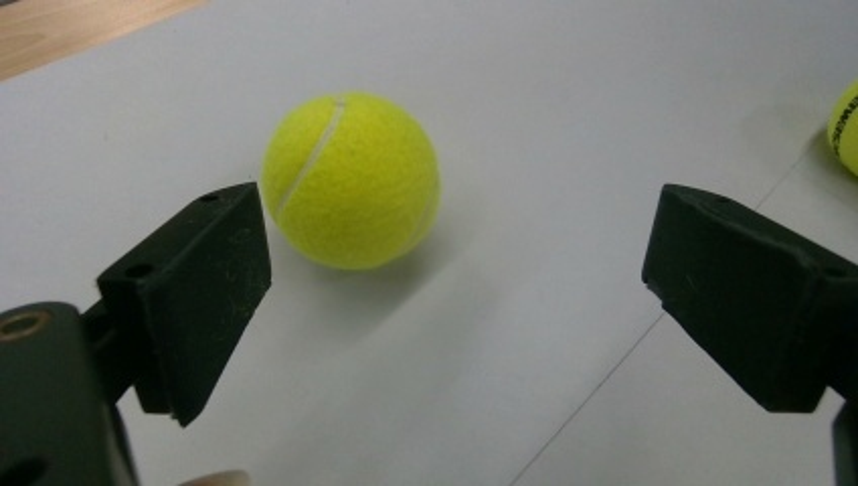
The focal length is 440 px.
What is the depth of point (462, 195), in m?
0.210
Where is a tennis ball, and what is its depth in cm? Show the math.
Position in the image: (349, 167)
Edge pixels: (262, 181), (438, 181)
Size in the image = 438 − 262 = 176 px
Real size ≈ 6.1 cm
Distance = focal length × real size / size in the image = 440 × 6.1 / 176 = 15.2 cm
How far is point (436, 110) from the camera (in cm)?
23.5
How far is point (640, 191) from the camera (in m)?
0.218
